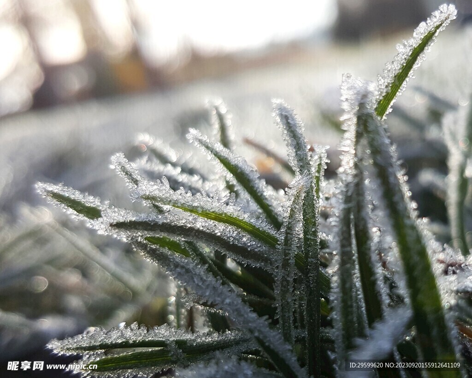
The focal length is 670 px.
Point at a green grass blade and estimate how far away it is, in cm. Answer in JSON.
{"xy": [309, 222], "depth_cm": 12.3}
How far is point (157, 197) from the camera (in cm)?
12.2
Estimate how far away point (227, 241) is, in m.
0.124
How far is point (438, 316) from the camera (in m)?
0.104
